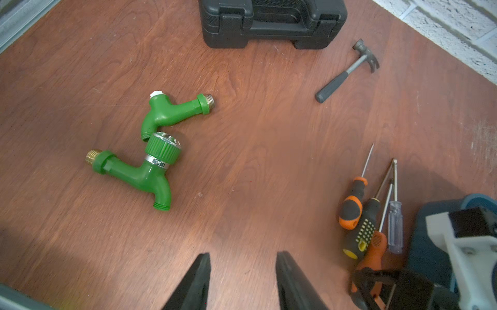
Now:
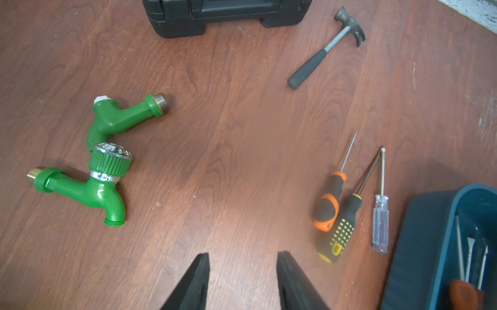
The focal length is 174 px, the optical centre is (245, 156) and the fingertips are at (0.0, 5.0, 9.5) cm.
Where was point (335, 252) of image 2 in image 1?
[361, 248]
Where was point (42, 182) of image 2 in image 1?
[101, 163]
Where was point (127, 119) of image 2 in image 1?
[179, 114]
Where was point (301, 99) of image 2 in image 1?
[326, 112]
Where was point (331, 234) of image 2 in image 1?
[356, 232]
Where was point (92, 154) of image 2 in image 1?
[150, 141]
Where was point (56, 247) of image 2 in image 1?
[101, 228]
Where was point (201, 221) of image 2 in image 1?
[238, 213]
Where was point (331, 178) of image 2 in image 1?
[354, 182]
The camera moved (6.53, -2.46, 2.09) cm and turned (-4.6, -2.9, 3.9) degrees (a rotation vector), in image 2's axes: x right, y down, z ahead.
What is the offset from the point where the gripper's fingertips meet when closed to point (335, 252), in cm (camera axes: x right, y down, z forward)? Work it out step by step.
Same point in image 1: (361, 248)
Lens distortion: small
Corrected for the turn = (361, 248) rotated by (4.6, 2.9, -3.9) degrees = (375, 226)
Shift in x = 375 − 335 = 40 px
Pixels from centre = 375 − 245 = 130 px
Depth = (focal length × move right − pixels from centre × move ahead) / shift = (174 × 6.53 − 130 × 2.09) / 40 = (1136.22 − 271.7) / 40 = 864.52 / 40 = 21.6 cm
Right of the camera ≈ 11.1 cm
Down from the camera ≈ 11.1 cm
Offset = (right, down, depth) − fingertips = (11.1, 11.1, 21.6) − (0.0, 5.0, 9.5) = (11.1, 6.1, 12.1) cm
Between the fingers? no
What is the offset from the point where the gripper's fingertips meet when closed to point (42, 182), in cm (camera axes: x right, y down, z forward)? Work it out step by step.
Same point in image 1: (101, 163)
Lens distortion: small
Corrected for the turn = (101, 163) rotated by (4.6, 2.9, -3.9) degrees = (116, 158)
Shift in x = 116 − 42 = 74 px
Pixels from centre = 116 − 245 = -129 px
Depth = (focal length × move right − pixels from centre × move ahead) / shift = (174 × 6.53 − (-129) × 2.09) / 74 = (1136.22 − (-269.61)) / 74 = 1405.83 / 74 = 19.0 cm
Right of the camera ≈ -22.3 cm
Down from the camera ≈ 2.7 cm
Offset = (right, down, depth) − fingertips = (-22.3, 2.7, 19.0) − (0.0, 5.0, 9.5) = (-22.3, -2.3, 9.5) cm
Between the fingers? no
